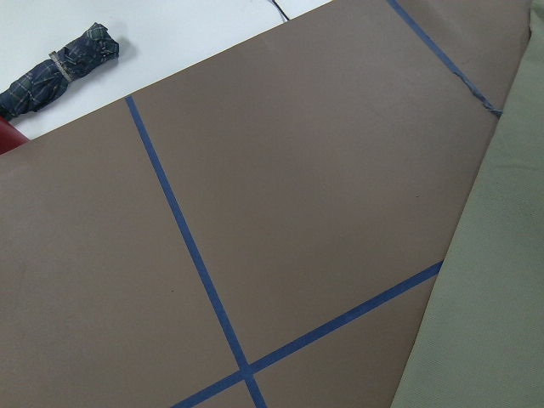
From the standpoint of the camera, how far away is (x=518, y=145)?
0.465 metres

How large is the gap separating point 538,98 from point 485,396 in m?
0.358

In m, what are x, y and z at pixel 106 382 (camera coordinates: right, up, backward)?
(-0.172, -0.183, -0.409)

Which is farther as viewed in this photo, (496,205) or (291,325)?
(496,205)

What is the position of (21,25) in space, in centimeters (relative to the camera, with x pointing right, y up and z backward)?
(-48.3, 34.8, -75.7)

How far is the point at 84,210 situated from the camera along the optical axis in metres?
0.490

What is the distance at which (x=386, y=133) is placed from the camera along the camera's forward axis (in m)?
0.489

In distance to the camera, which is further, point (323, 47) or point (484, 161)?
point (323, 47)

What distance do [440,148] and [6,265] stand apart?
1.768 ft

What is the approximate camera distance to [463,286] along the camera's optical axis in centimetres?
41.1

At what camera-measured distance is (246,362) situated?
404 millimetres

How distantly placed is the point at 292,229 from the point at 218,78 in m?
0.244

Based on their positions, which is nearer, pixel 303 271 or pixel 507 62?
pixel 303 271

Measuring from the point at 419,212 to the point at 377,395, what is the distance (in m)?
0.198

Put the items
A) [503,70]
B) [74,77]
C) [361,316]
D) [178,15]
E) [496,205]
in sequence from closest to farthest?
[361,316] → [496,205] → [503,70] → [74,77] → [178,15]

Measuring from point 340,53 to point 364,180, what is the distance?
196mm

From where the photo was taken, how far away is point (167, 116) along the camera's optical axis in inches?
20.94

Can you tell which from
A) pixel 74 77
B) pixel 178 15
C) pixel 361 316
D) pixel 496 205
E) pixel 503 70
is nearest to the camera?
pixel 361 316

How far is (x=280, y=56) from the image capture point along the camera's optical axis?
1.809 feet

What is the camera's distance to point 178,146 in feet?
1.680

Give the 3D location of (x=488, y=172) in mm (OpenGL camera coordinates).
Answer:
(249, 39, -456)

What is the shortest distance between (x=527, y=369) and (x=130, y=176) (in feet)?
1.585

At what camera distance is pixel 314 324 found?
0.412 meters
